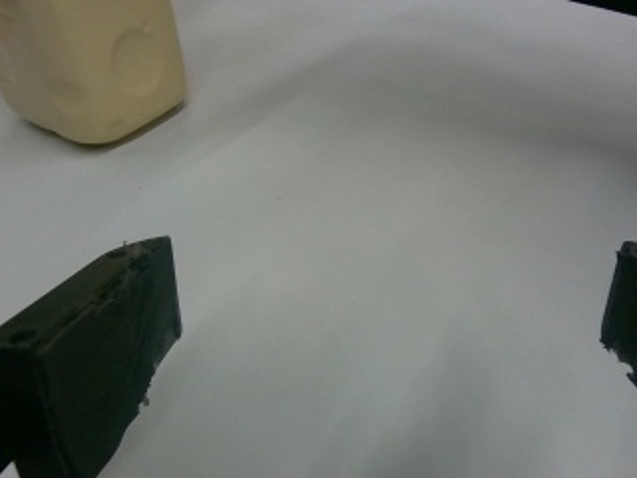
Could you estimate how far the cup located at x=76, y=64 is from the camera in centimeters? 21.5 cm.
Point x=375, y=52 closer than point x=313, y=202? No
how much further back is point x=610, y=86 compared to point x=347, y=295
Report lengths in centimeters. Close to 13.7 cm.
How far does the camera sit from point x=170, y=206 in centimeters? 22.4 cm from the camera.
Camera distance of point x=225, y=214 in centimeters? Roughly 22.0 cm.
